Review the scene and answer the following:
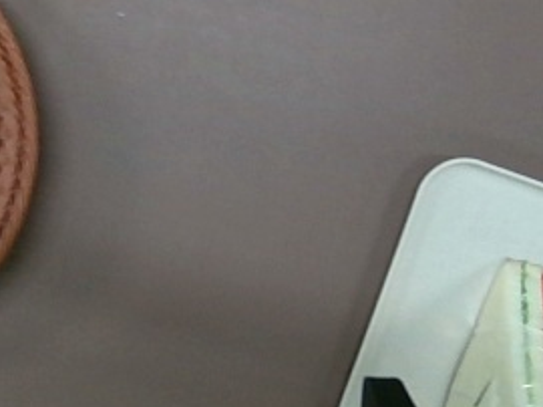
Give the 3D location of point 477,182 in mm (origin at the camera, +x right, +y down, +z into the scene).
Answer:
(143, -16, 564)

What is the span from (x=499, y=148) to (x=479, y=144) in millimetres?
14

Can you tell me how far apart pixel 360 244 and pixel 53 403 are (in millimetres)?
252

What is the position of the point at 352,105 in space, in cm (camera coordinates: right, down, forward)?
(5.7, -7.0, 56.0)

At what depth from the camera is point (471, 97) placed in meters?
0.56

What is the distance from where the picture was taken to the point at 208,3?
0.55m

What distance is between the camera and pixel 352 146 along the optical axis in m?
0.56

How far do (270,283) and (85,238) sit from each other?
5.40 inches

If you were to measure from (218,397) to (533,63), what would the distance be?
12.91 inches

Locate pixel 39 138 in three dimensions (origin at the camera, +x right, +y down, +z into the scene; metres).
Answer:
(-0.168, -0.047, 0.549)

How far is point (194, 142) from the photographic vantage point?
55.6cm

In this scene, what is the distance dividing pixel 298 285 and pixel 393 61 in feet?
0.57

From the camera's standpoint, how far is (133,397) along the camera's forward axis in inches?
22.57

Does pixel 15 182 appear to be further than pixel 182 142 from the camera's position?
No

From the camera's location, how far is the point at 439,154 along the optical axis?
567 mm

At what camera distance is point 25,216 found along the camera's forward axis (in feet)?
1.82

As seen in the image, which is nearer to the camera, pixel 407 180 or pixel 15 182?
pixel 15 182

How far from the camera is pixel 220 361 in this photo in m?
0.57

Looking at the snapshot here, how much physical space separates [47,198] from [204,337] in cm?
15.1

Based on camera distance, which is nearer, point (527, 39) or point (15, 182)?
point (15, 182)

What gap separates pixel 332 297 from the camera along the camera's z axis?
57.3 cm
